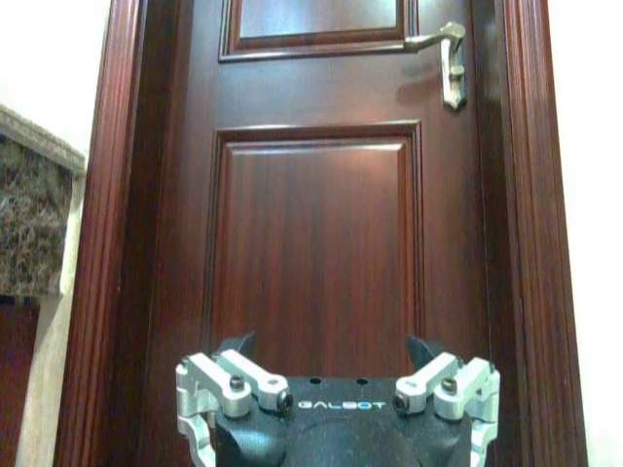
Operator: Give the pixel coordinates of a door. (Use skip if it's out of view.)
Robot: (311, 242)
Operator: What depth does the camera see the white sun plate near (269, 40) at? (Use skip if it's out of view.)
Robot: skip
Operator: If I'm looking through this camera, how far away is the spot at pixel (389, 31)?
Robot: Depth: 67.8 centimeters.
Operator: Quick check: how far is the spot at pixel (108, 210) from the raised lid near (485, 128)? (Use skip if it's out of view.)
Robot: skip
